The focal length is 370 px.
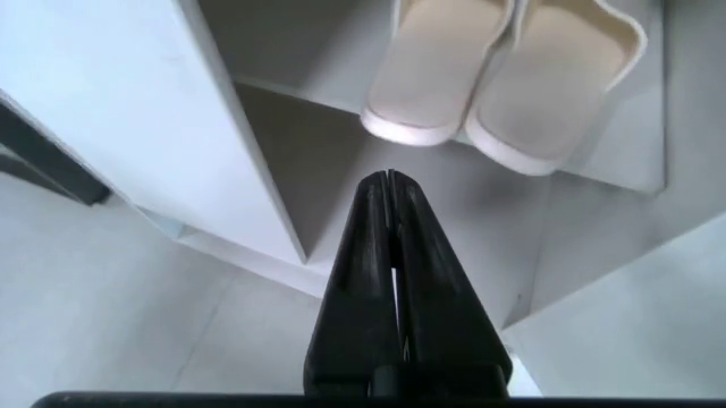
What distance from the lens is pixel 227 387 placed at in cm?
41.0

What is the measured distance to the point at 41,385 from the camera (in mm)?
404

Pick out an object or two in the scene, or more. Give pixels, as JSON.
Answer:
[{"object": "slippers", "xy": [499, 68]}]
